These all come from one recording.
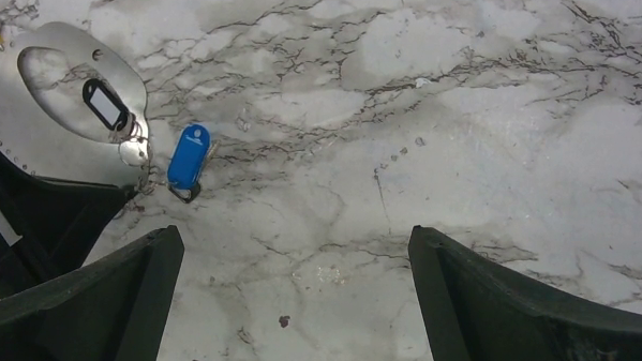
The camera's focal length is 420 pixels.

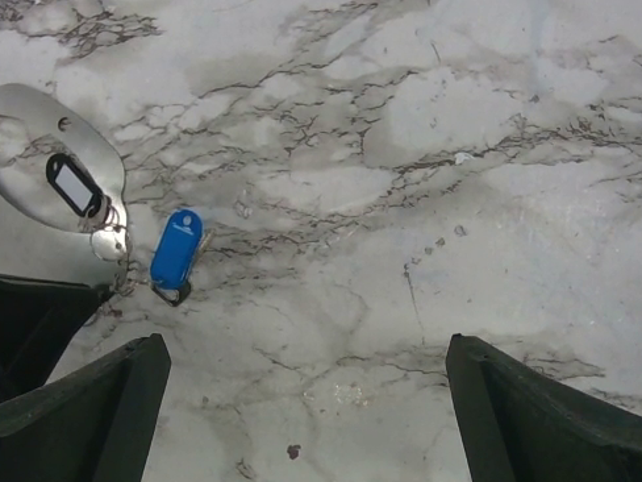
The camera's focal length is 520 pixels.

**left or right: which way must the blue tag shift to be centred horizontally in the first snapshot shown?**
Right.

